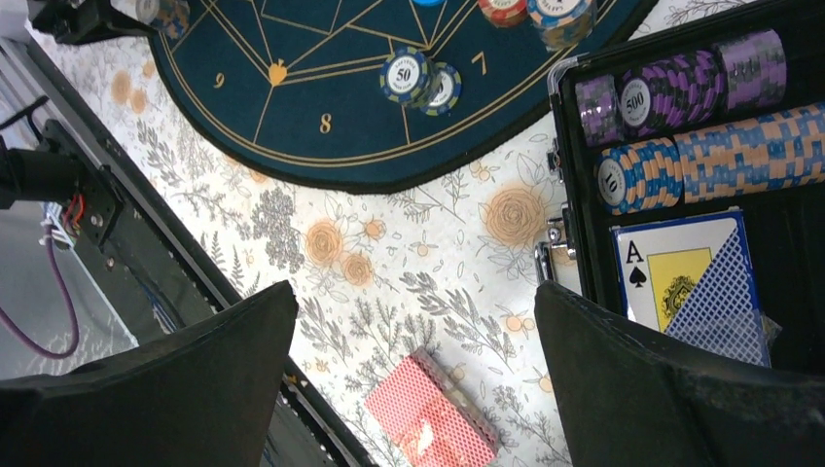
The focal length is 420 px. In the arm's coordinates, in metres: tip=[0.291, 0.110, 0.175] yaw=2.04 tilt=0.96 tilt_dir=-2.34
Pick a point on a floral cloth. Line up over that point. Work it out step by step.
Floral cloth: pixel (405, 263)
Where the gripper would land: (519, 265)
Gap right in the picture ≈ -0.093 m
Gap up in the picture ≈ 0.001 m
Picture right, in the arm's axes = (cos(yaw), sin(yaw)) = (cos(2.04), sin(2.04)) = (-0.452, 0.892)
Picture up, in the arm's axes = (-sin(yaw), cos(yaw)) = (-0.892, -0.452)
Move = gap right × picture right + gap up × picture up = -0.093 × (-0.452, 0.892) + 0.001 × (-0.892, -0.452) = (0.041, -0.083) m
Target = tip + move = (0.291, 0.110) + (0.041, -0.083) = (0.332, 0.027) m
Distance to move = √(0.041² + (-0.083)²) = 0.093 m
Lined up already (within 0.02 m)? 0.093 ≥ 0.02, so no
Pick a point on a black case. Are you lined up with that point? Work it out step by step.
Black case: pixel (786, 211)
Where the gripper would land: (519, 265)
Gap right in the picture ≈ 0.146 m
Gap up in the picture ≈ 0.032 m
Picture right, in the arm's axes = (cos(yaw), sin(yaw)) = (cos(2.04), sin(2.04)) = (-0.452, 0.892)
Picture up, in the arm's axes = (-sin(yaw), cos(yaw)) = (-0.892, -0.452)
Move = gap right × picture right + gap up × picture up = 0.146 × (-0.452, 0.892) + 0.032 × (-0.892, -0.452) = (-0.095, 0.116) m
Target = tip + move = (0.291, 0.110) + (-0.095, 0.116) = (0.196, 0.226) m
Distance to move = √((-0.095)² + 0.116²) = 0.150 m
Lined up (within 0.02 m)? 0.150 ≥ 0.02, so no
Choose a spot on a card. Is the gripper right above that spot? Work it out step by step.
Card: pixel (665, 250)
Where the gripper would land: (519, 265)
Gap right in the picture ≈ 0.090 m
Gap up in the picture ≈ 0.012 m
Picture right, in the arm's axes = (cos(yaw), sin(yaw)) = (cos(2.04), sin(2.04)) = (-0.452, 0.892)
Picture up, in the arm's axes = (-sin(yaw), cos(yaw)) = (-0.892, -0.452)
Move = gap right × picture right + gap up × picture up = 0.090 × (-0.452, 0.892) + 0.012 × (-0.892, -0.452) = (-0.051, 0.075) m
Target = tip + move = (0.291, 0.110) + (-0.051, 0.075) = (0.240, 0.185) m
Distance to move = √((-0.051)² + 0.075²) = 0.091 m
Lined up (within 0.02 m)? 0.091 ≥ 0.02, so no
